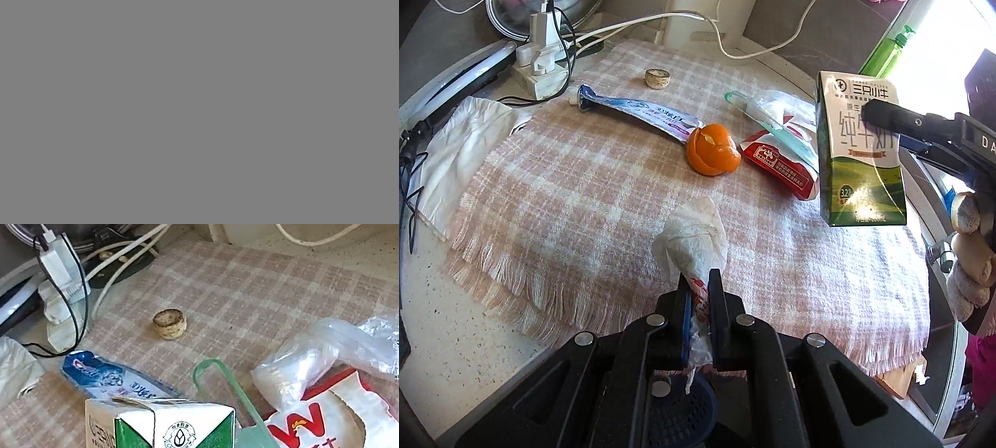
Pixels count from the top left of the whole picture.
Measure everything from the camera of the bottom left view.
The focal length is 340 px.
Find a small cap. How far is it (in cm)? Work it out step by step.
Position in the image: (169, 324)
Edge pixels: (152, 324), (186, 324)
Size in the image = 186 - 152 = 34 px
Actual size ≈ 3.6 cm
Distance = focal length · actual size / size in the image = 340 · 3.6 / 34 = 36.0 cm
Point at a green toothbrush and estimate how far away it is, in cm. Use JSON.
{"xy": [232, 393], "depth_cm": 29.3}
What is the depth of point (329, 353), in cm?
23.4
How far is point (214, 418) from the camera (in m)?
0.107
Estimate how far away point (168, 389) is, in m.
0.311
